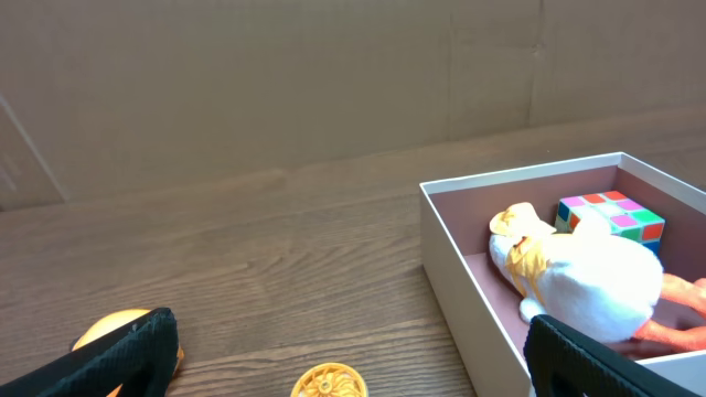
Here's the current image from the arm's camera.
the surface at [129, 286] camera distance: 39 centimetres
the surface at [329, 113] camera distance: 57 centimetres
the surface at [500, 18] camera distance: 53 centimetres
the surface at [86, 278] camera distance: 41 centimetres
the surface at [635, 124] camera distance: 59 centimetres
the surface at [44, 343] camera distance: 33 centimetres
